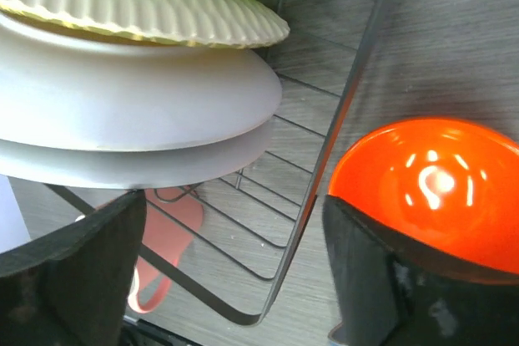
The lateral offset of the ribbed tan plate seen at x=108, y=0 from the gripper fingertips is 4.5cm left.
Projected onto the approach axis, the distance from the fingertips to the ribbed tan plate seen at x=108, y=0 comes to 4.8cm.
